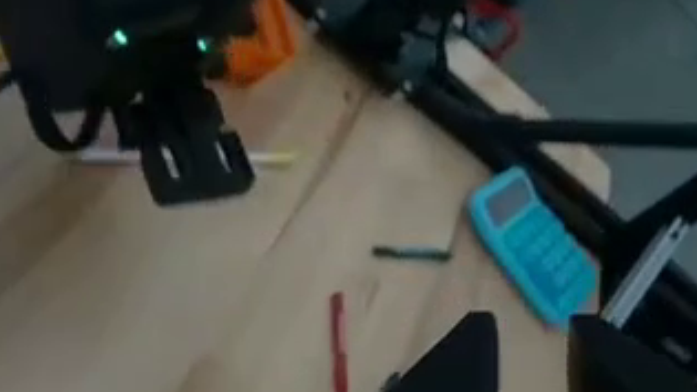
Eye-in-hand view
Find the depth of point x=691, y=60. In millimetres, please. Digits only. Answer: 4167
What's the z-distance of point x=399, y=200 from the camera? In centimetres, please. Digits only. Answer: 66.7
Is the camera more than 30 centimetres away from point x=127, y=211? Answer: Yes.
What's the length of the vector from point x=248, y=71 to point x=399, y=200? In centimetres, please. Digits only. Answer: 17.3
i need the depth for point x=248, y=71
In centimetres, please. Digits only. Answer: 61.2
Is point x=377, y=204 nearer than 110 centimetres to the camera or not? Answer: Yes.
